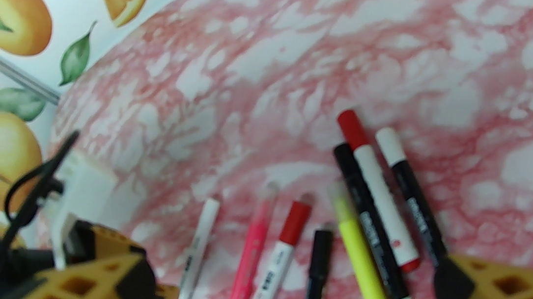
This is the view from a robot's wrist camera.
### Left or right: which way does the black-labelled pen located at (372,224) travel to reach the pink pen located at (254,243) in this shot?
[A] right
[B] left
B

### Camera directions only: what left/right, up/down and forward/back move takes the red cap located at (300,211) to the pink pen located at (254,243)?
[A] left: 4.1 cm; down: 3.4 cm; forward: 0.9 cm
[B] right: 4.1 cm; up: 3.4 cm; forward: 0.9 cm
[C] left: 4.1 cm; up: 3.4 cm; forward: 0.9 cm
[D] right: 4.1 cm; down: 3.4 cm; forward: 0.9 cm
A

